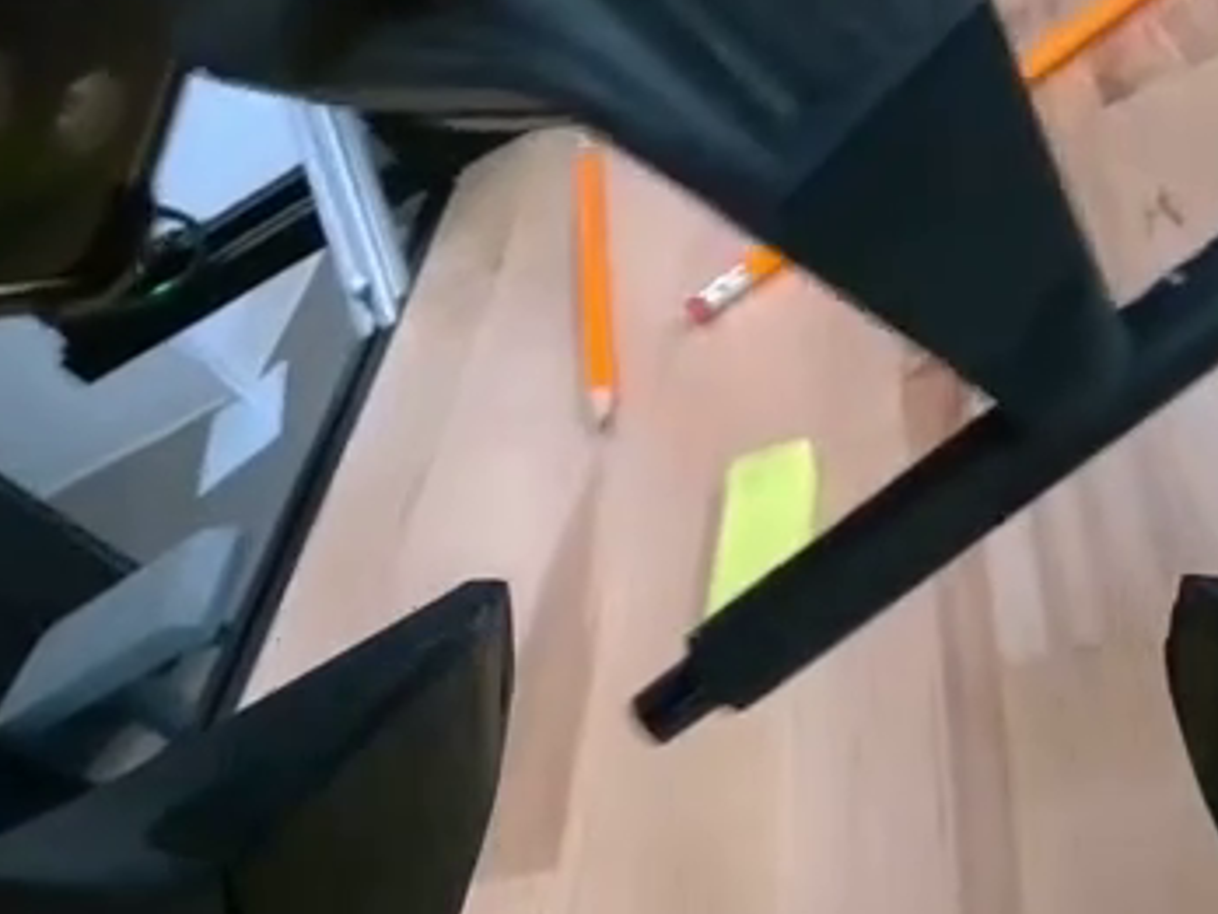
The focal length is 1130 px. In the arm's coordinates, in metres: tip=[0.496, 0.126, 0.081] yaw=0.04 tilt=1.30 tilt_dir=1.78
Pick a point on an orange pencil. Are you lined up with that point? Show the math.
Orange pencil: at (596, 299)
Going straight down, the gripper lands at: (854, 620)
Offset right in the image ~ -0.106 m
Offset up in the image ~ 0.227 m
Image right, in the arm's axes = (cos(yaw), sin(yaw)) = (cos(0.04), sin(0.04)) = (0.999, 0.040)
Image up, in the arm's axes = (-sin(yaw), cos(yaw)) = (-0.040, 0.999)
Move = offset right * image right + offset up * image up = -0.106 * (0.999, 0.040) + 0.227 * (-0.040, 0.999) = (-0.115, 0.223) m
New position = tip + move = (0.496, 0.126) + (-0.115, 0.223) = (0.381, 0.349) m
Length of the move = sqrt((-0.115)**2 + 0.223**2) = 0.251 m
Lined up (within 0.02 m)? 0.251 >= 0.02, so no
